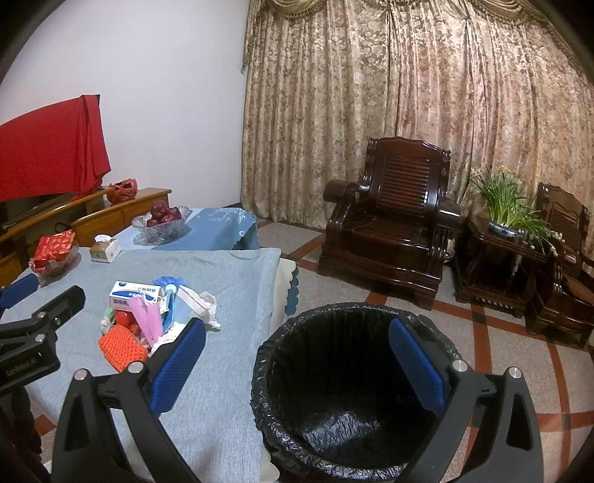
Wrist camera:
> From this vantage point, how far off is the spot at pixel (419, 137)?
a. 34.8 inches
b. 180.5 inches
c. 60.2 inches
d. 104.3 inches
c
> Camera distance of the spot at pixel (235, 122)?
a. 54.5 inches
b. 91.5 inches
b
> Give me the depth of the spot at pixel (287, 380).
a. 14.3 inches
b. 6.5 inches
a
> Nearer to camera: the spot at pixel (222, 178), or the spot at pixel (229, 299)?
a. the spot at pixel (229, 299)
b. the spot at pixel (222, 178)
a
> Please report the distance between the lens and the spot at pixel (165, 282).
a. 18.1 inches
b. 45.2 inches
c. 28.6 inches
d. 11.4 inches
a
